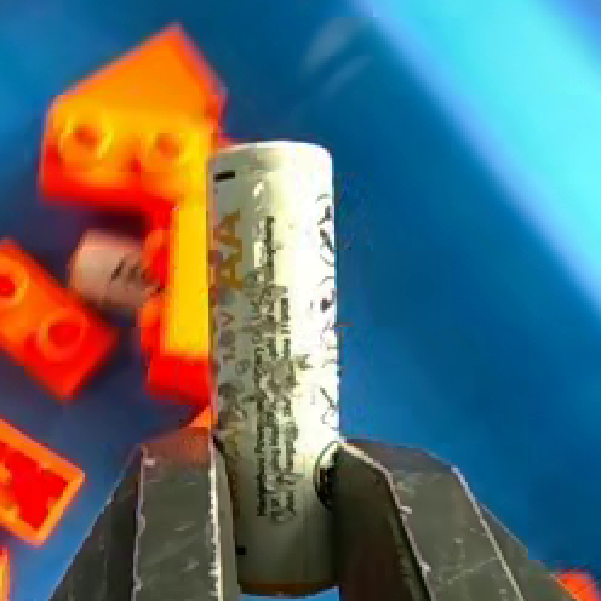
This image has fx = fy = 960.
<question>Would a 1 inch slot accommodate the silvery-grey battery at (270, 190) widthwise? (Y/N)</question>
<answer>Y</answer>
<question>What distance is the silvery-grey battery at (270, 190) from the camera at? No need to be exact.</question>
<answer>4 inches</answer>
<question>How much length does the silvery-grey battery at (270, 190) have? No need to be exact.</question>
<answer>2 inches</answer>
